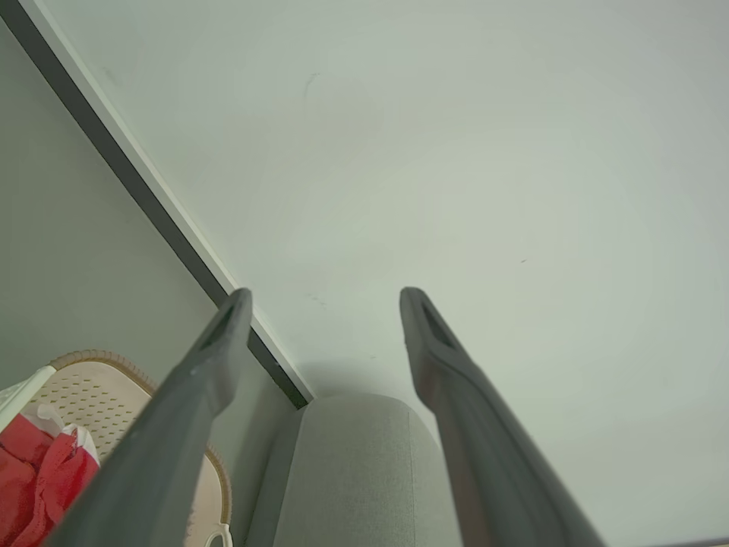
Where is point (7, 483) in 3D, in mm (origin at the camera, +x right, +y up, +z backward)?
(-326, -193, -282)

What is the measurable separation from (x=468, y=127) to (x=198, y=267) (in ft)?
1.650

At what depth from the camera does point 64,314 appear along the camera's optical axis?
428 mm

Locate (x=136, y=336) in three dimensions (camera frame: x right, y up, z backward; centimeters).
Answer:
(-34.8, -9.7, -52.4)

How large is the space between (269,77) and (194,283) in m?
0.401

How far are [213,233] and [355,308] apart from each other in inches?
11.93

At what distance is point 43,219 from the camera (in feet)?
1.413

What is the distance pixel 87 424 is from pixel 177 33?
0.485m

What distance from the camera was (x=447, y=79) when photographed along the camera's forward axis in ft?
1.619

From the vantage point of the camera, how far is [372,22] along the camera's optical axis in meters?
0.450

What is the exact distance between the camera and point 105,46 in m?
0.436

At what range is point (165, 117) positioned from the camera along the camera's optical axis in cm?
49.5

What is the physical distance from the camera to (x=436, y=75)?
1.609ft

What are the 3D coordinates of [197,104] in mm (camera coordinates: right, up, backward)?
(-227, 232, -489)

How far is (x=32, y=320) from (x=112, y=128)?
28.9 cm

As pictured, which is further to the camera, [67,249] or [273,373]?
[273,373]

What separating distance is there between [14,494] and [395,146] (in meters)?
0.590

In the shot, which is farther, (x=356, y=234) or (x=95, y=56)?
(x=356, y=234)

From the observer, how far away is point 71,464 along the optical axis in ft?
1.141

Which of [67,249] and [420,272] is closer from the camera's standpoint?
[67,249]

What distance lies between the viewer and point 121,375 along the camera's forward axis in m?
0.350
